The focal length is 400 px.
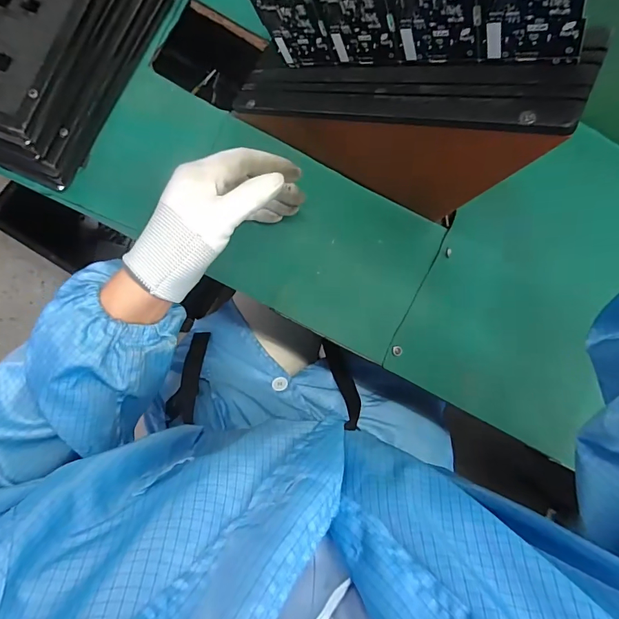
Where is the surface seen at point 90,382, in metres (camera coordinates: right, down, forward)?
(-0.157, 0.052, 0.285)

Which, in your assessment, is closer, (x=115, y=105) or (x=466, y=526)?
(x=466, y=526)

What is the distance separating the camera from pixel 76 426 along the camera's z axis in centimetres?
28.4

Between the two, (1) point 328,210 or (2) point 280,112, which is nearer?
(2) point 280,112

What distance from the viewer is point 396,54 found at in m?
0.285

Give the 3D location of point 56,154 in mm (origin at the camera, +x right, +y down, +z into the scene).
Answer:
(-205, -126, 311)

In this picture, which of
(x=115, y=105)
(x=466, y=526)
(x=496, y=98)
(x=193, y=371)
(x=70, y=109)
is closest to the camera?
(x=466, y=526)

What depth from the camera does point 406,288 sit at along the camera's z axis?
0.390 metres

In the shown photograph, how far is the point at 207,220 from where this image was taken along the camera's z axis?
282 millimetres

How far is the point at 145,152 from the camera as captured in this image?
36.8 centimetres

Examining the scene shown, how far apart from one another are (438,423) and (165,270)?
1.429 feet

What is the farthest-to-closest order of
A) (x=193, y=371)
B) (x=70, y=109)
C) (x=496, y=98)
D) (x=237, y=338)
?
(x=237, y=338) → (x=193, y=371) → (x=70, y=109) → (x=496, y=98)

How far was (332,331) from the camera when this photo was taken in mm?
375

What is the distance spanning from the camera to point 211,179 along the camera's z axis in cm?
29.5

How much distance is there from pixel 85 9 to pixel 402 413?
1.735 ft

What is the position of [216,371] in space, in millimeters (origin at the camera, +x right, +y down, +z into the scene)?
(-118, 79, 510)

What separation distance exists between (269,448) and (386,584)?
100mm

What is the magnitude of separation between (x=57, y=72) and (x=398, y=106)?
0.253m

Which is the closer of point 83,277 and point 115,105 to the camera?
point 83,277

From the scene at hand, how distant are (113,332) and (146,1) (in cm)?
29.6

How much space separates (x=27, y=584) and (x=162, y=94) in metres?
0.374

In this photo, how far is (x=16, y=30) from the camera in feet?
0.930

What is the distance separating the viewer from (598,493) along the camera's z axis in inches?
10.58
